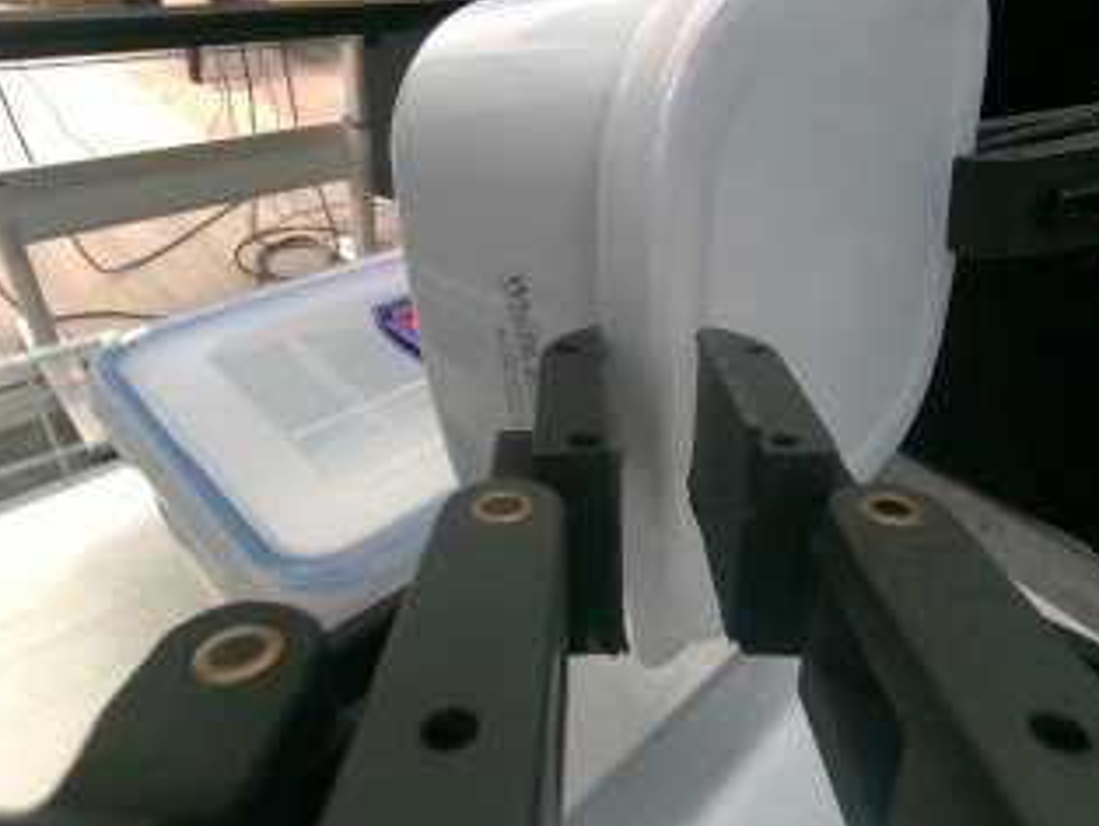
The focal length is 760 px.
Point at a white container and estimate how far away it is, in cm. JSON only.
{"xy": [677, 152], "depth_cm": 11.3}
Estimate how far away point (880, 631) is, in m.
0.065
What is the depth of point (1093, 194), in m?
0.165
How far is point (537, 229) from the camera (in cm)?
13.8
